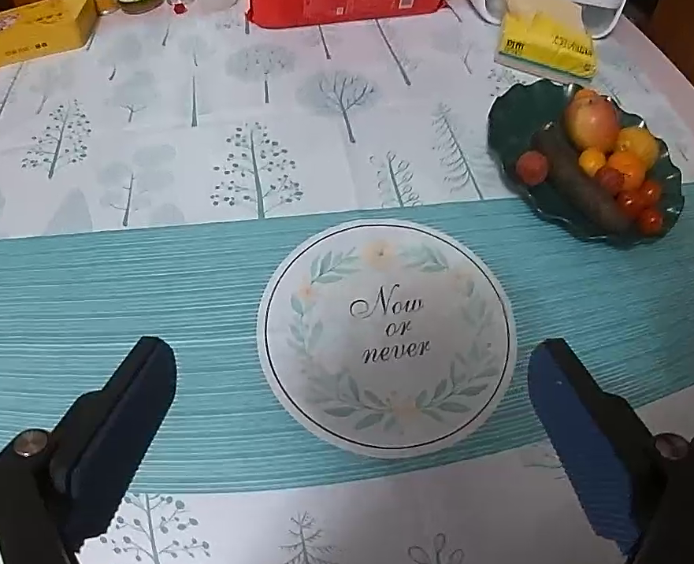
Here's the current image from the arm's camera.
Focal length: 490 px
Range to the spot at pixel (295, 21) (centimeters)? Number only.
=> 58.0
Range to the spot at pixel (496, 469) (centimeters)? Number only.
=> 32.3
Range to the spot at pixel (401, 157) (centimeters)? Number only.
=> 47.3
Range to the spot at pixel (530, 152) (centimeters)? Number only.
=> 44.0
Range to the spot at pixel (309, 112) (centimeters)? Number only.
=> 50.1
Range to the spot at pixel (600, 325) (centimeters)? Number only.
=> 38.5
